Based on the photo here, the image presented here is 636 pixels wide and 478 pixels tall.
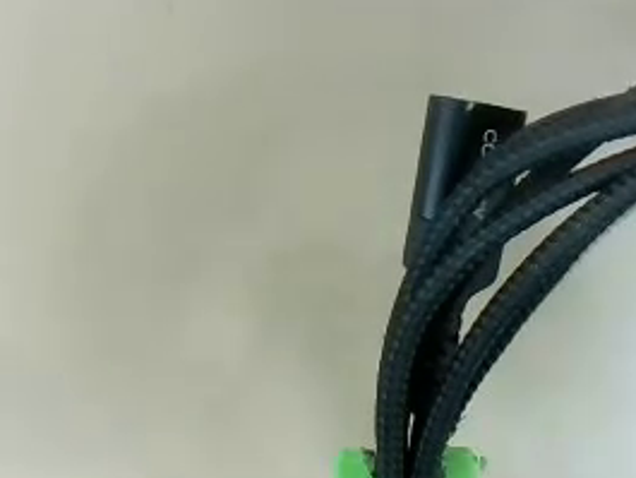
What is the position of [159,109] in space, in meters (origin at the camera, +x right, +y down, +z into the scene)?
(-0.037, -0.030, 0.198)

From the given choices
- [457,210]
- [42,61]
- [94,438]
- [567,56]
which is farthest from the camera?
[94,438]

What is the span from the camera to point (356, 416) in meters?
0.209

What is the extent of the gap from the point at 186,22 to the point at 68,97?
35 mm

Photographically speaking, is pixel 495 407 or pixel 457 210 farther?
pixel 495 407

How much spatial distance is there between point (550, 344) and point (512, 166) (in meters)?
0.088

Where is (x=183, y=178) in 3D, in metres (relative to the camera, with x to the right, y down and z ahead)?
(-0.032, -0.014, 0.201)

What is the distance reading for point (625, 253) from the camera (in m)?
0.187

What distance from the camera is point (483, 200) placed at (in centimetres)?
12.3

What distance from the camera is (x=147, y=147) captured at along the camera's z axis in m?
0.201

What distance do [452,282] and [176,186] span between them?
9.6 cm

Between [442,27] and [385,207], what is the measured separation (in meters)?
0.042

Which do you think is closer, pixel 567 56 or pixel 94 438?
pixel 567 56

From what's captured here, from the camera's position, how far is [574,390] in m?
0.198

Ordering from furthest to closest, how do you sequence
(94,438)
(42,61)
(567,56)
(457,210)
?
1. (94,438)
2. (42,61)
3. (567,56)
4. (457,210)

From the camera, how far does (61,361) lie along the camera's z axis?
220mm

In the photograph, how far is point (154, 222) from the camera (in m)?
0.205

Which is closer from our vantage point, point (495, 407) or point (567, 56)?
point (567, 56)

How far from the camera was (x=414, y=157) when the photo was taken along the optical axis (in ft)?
0.624

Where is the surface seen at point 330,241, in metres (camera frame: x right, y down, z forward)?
(0.003, 0.001, 0.199)

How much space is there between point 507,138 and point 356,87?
74 mm

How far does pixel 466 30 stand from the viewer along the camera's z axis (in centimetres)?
18.1

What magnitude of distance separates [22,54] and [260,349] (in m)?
0.092
